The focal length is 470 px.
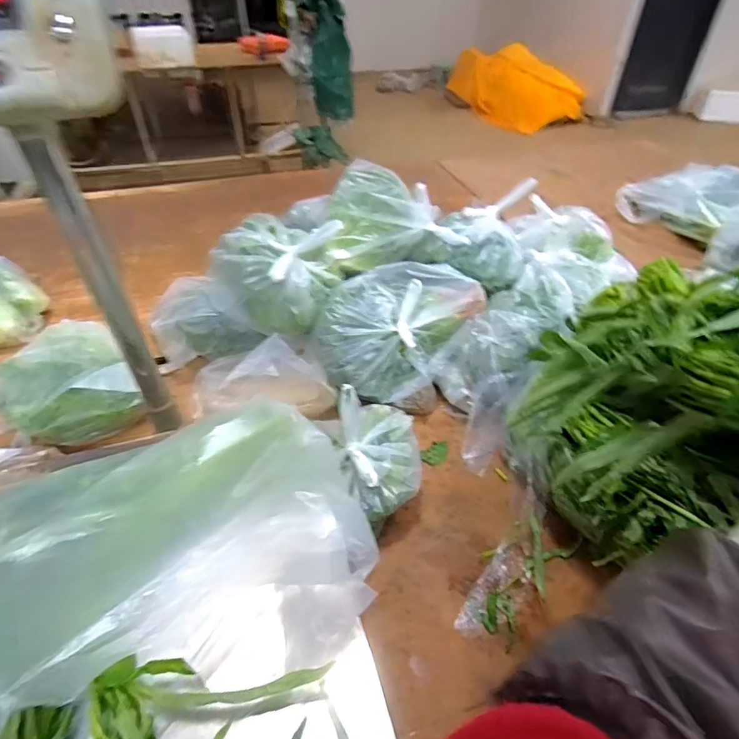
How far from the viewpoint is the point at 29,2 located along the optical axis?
1.264 ft

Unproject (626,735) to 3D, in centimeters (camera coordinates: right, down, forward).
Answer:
(11.8, 16.8, 21.3)

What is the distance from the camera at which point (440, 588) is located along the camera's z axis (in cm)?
62.7

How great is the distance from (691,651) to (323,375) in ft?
2.120

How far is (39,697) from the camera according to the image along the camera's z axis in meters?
0.288

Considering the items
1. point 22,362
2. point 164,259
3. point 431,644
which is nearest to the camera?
point 431,644

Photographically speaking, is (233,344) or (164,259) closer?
(233,344)

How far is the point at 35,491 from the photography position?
47.6 cm

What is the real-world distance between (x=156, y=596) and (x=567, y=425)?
53.7 cm

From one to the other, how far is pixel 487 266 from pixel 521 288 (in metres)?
0.111

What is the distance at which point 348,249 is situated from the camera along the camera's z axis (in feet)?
2.980

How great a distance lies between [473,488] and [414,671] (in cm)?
28.0

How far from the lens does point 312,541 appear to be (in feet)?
1.285

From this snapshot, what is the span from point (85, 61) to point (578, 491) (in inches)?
26.84

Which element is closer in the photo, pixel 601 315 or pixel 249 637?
pixel 249 637

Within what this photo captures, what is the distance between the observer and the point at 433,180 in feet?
5.472

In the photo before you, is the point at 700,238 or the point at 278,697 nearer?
the point at 278,697

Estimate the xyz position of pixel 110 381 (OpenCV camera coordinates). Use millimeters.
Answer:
(-421, 21, 766)

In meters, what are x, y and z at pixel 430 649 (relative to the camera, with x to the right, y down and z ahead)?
(0.074, 0.340, 0.563)

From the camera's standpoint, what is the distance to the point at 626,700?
217mm

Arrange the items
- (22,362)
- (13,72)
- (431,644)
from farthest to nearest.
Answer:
(22,362)
(431,644)
(13,72)

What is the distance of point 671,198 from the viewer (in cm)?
130.6

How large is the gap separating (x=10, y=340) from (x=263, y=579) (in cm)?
87.7
